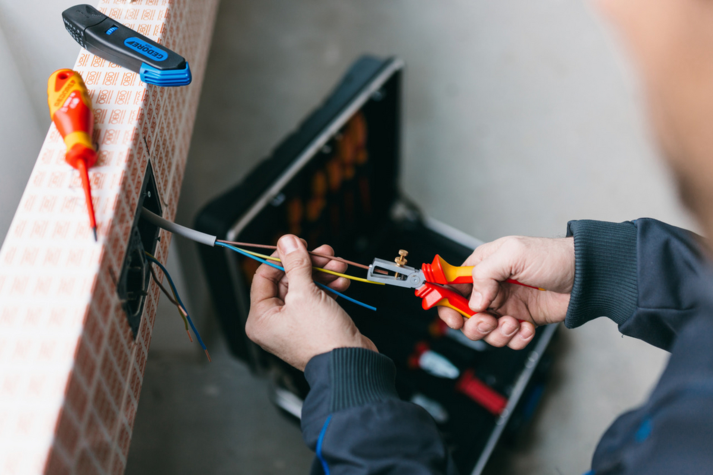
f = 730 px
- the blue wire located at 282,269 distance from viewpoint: 703 mm
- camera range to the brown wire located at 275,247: 693 mm
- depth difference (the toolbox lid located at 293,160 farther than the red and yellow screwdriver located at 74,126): 424 mm
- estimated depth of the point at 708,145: 481 mm
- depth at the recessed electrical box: 621 mm
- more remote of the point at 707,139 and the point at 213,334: the point at 213,334
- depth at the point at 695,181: 490 mm
